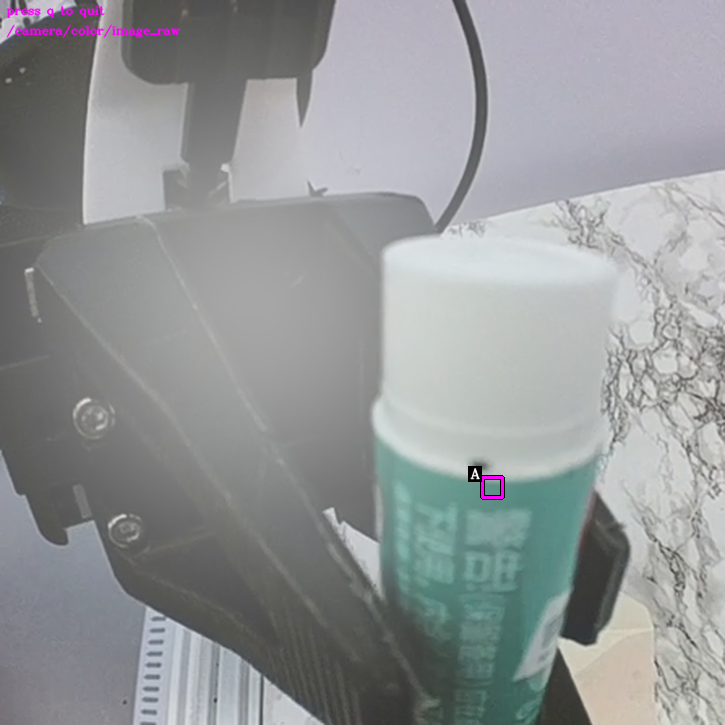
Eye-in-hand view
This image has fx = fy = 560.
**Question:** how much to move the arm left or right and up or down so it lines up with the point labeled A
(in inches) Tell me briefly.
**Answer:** It needs 0.1 inches right and 2.4 inches up.

